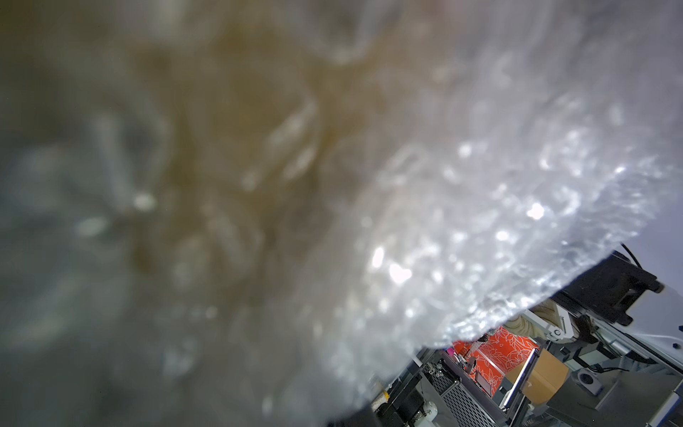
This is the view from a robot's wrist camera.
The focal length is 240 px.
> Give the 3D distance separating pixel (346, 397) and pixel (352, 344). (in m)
0.02
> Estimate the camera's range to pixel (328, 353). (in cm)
7
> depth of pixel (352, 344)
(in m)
0.08
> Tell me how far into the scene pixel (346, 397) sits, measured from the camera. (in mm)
61
